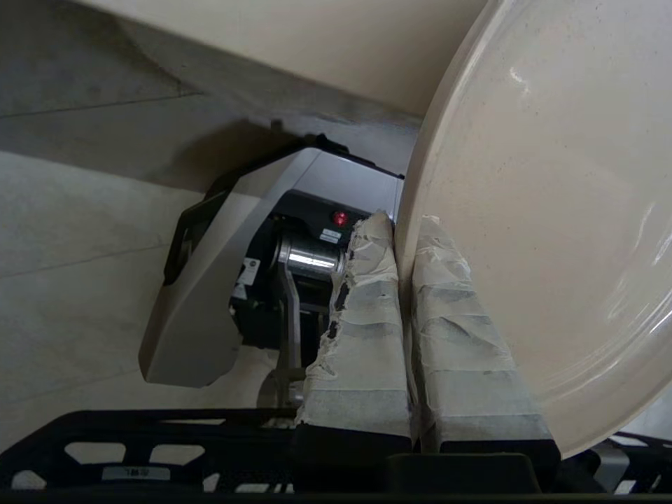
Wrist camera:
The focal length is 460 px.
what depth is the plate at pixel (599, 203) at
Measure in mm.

171 mm.

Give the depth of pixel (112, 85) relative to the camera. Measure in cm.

94.8 cm.

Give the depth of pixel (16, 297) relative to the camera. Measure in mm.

1091 mm.

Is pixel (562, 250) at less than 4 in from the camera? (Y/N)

N.

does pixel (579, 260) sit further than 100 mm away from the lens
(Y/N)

Y.

